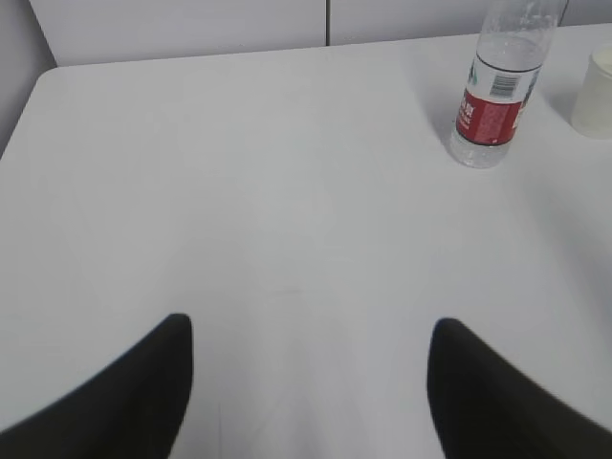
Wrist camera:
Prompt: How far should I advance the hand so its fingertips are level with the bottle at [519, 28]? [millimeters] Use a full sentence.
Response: Counting only the direction the gripper points, the bottle is ahead of the jaw tips by 327mm.

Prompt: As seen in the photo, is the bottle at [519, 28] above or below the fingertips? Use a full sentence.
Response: In the photo, the bottle at [519, 28] is above the fingertips.

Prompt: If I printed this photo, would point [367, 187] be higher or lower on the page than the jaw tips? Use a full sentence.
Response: Point [367, 187] is higher in the photo.

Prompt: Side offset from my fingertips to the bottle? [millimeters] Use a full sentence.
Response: The lateral shift required before the jaws line up with the bottle is 175mm right.

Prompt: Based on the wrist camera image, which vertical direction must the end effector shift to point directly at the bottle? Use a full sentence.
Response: Judging by the wrist camera, the tool tip reaches alignment with the bottle by moving up.

